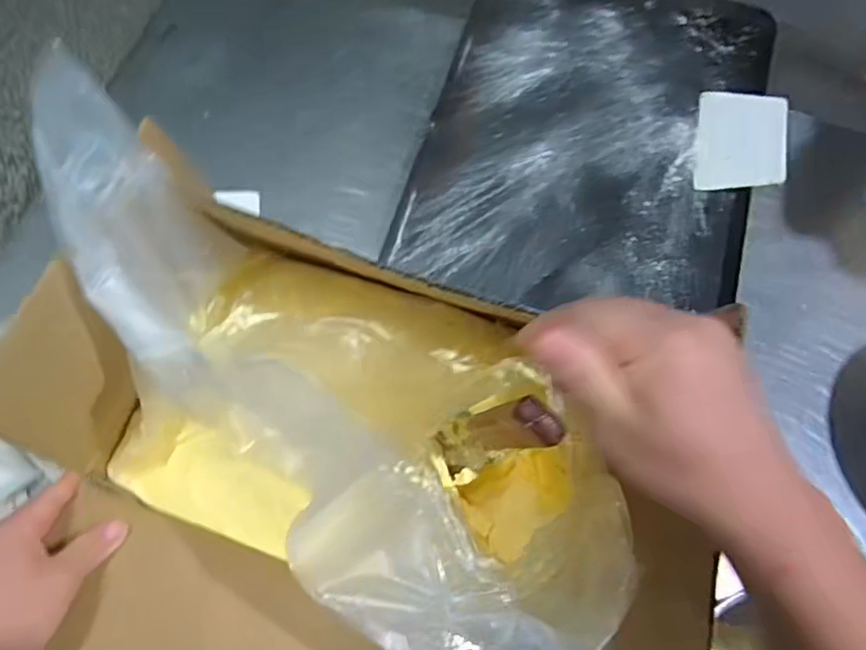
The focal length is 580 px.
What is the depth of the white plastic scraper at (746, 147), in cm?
71.2
